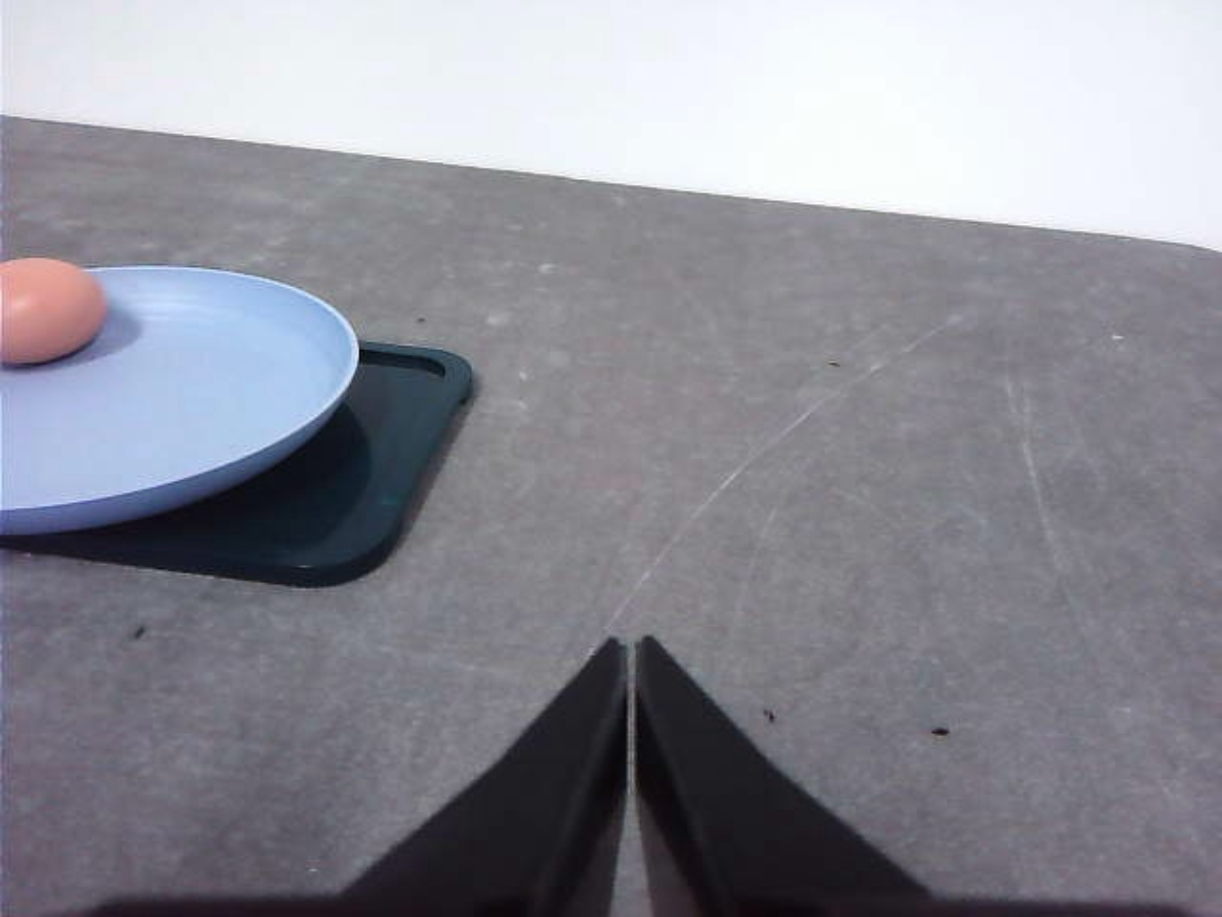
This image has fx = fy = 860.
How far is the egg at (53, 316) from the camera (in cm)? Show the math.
True size ≈ 4.3 cm
Endpoints: (53, 260), (53, 358)
Size in pixels = 358 − 260 = 98 px
Distance from the camera = focal length × true size ÷ size in pixels = 860 × 4.3 ÷ 98 = 37.7 cm
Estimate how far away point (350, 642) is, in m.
0.274
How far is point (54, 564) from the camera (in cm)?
29.0
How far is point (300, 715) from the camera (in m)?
0.249
